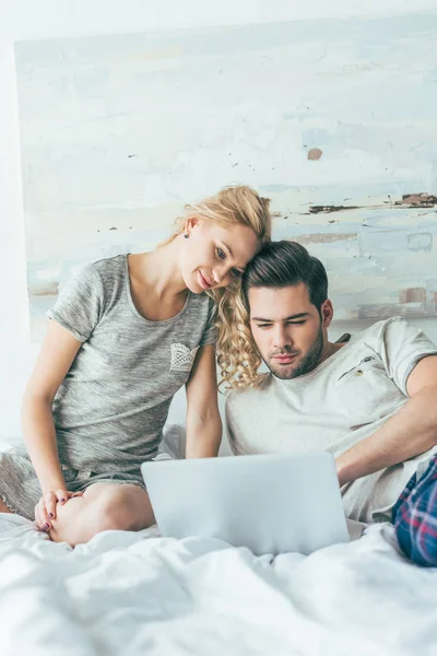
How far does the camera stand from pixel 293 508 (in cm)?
116

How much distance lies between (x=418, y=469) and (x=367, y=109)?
1.01 metres

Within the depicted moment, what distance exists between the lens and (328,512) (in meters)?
1.15

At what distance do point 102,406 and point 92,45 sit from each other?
39.2 inches

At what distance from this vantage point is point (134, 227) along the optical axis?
6.51ft

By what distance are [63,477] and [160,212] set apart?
768 mm

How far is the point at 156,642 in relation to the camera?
0.85 meters

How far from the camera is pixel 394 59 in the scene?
75.8 inches

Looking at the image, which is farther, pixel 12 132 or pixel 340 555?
pixel 12 132

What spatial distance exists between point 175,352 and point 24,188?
694 millimetres

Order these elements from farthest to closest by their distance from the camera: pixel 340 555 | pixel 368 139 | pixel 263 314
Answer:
pixel 368 139 > pixel 263 314 > pixel 340 555

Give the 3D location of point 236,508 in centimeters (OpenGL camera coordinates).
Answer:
(3, -29, -118)

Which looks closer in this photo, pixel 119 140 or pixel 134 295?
pixel 134 295

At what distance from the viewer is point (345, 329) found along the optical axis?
1989mm

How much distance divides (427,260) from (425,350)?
1.79ft

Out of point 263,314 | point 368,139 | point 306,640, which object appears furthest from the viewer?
point 368,139

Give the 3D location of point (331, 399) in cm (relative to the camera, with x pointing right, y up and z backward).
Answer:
(25, -16, -160)

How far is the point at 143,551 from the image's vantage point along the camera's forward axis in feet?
3.68

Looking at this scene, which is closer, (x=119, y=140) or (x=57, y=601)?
(x=57, y=601)

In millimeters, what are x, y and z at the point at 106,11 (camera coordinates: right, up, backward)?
(-306, 864, -1990)

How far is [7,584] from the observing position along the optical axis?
3.10 ft

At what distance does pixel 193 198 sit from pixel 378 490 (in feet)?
3.04

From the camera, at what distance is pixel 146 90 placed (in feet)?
6.44
